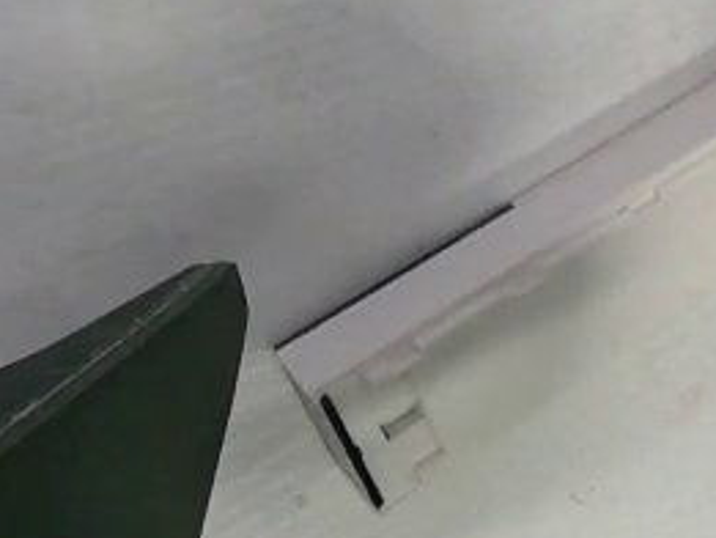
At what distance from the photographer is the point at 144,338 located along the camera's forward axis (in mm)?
121

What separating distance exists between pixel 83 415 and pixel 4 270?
0.073 m

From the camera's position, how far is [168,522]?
0.428 ft

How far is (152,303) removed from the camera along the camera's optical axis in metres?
0.133

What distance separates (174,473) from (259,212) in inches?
2.43

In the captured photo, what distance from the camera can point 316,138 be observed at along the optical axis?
0.600ft

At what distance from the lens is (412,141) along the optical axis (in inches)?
7.47

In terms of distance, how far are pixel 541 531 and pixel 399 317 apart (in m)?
0.074

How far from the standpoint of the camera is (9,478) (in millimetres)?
93

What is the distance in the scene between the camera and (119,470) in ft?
0.379

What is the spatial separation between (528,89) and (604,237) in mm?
31

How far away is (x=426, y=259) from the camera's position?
198 millimetres

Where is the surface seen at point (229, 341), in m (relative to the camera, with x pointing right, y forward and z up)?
(-0.017, 0.154, -0.010)

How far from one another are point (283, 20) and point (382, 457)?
0.241ft

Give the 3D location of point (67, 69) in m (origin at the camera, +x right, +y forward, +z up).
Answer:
(-0.043, 0.165, 0.030)

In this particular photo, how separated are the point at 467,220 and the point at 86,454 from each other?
0.106 meters

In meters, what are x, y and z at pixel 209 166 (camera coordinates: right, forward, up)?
(-0.023, 0.178, 0.017)

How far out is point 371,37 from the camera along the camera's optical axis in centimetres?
18.1
